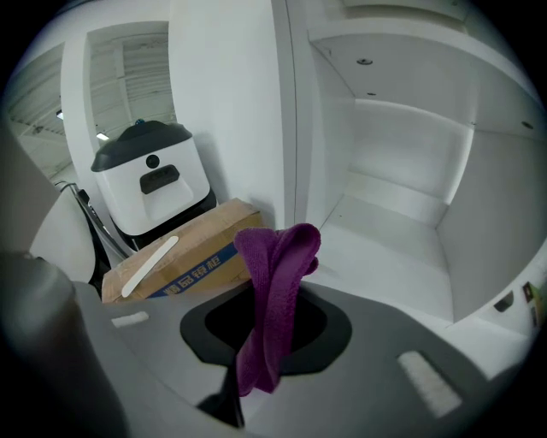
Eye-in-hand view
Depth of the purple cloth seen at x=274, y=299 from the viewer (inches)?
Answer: 3.0 inches
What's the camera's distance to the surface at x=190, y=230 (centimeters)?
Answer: 38.7 centimeters
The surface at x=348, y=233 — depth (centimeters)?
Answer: 20.2 centimeters
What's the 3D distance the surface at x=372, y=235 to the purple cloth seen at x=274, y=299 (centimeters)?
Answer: 21.1 centimeters
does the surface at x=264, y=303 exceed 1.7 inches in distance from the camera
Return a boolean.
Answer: true
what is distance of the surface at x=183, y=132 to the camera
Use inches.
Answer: 18.0 inches
